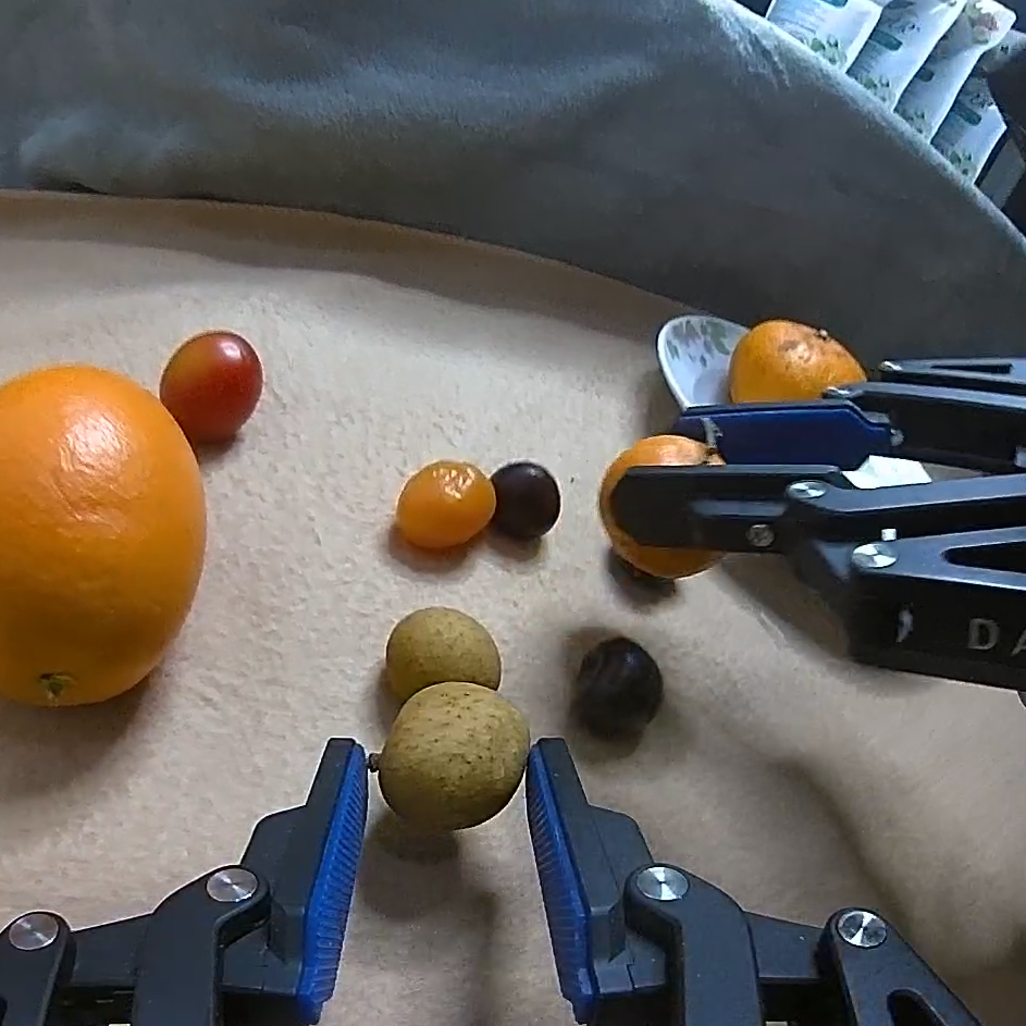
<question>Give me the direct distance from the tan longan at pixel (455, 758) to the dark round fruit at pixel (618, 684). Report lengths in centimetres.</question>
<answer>Roughly 6.1 cm in a straight line.</answer>
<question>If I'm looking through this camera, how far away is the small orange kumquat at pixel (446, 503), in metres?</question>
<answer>Looks like 0.177 m.</answer>
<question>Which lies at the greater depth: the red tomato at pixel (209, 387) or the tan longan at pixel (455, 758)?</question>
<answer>My answer is the red tomato.</answer>
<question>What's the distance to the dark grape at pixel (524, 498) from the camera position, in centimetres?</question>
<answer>Approximately 19.1 cm.</answer>
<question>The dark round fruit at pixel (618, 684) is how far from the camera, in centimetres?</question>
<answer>About 15.7 cm from the camera.</answer>
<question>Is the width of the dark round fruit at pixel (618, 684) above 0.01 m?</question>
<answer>yes</answer>
